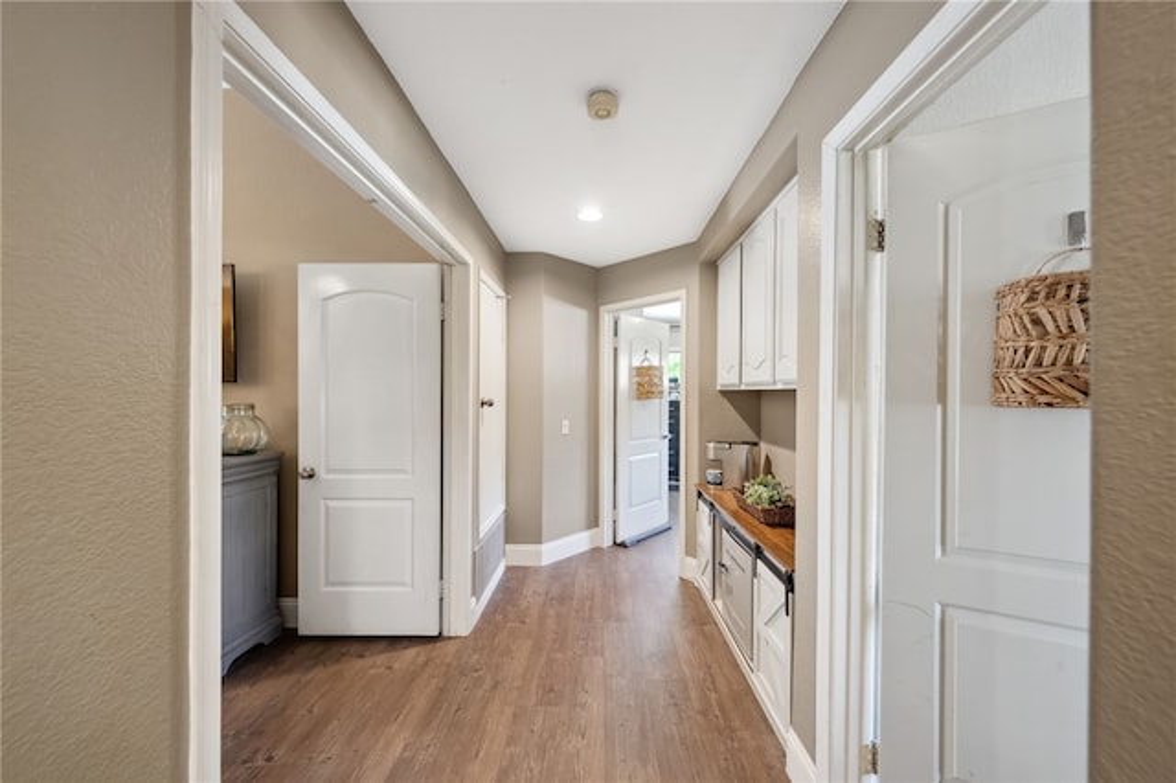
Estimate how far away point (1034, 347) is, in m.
1.059
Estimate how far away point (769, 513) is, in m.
2.109
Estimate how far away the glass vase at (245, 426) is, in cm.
249.6
